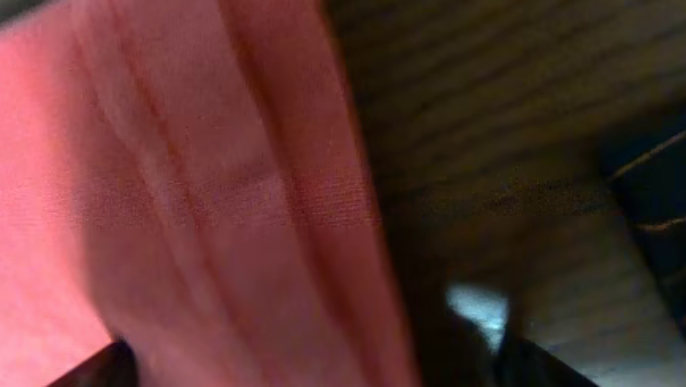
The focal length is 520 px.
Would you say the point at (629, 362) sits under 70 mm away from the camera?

no

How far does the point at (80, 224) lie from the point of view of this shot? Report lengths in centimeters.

8 cm

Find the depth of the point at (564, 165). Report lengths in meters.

0.08 m

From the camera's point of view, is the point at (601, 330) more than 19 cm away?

no

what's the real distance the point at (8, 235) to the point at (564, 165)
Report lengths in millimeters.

95 mm

